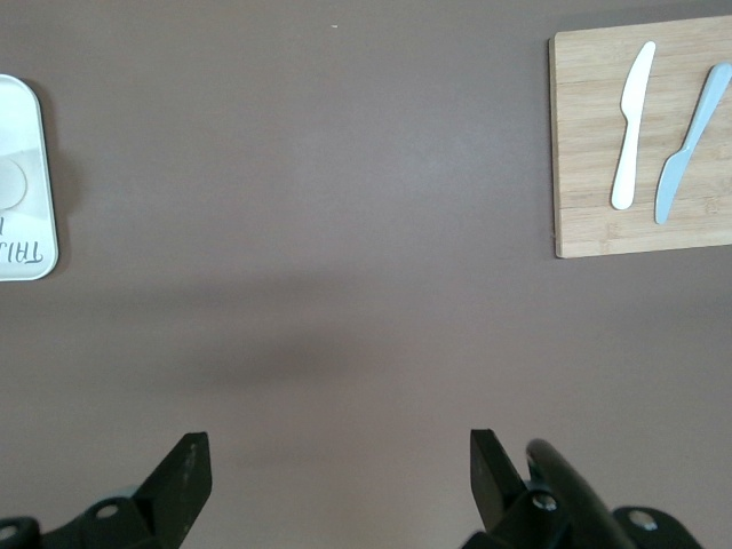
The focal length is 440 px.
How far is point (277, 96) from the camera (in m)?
0.479
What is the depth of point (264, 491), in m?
0.543
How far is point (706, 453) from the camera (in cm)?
54.0
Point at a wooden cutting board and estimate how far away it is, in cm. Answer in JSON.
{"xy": [590, 62], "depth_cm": 46.2}
